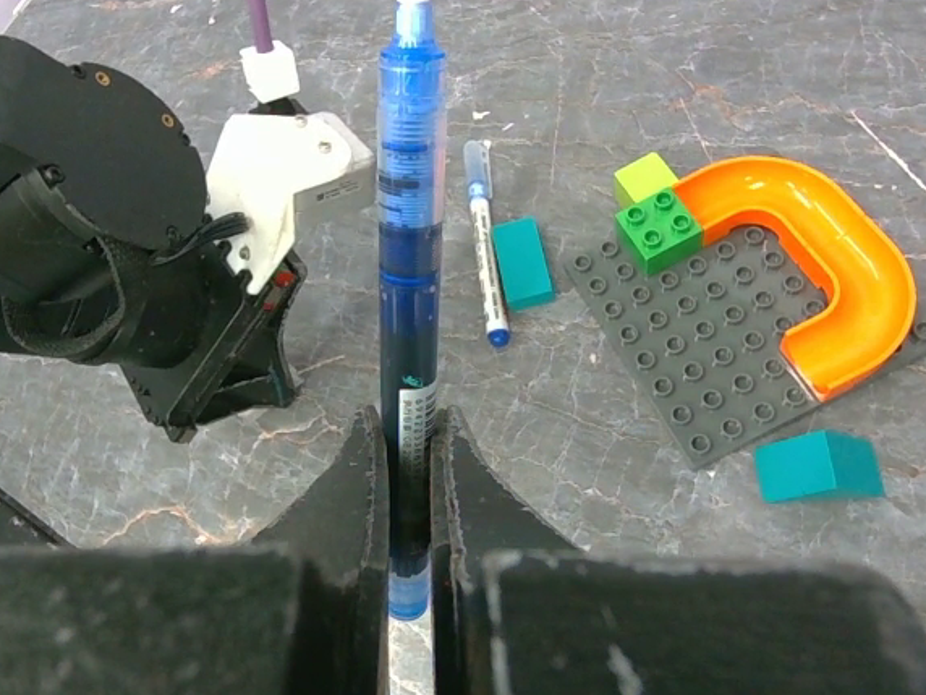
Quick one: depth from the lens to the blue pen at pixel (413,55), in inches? 3.6 inches
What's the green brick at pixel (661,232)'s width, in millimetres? 33 millimetres
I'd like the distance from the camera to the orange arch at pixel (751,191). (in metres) 0.346 metres
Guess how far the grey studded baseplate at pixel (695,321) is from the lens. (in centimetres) 34.3 centimetres
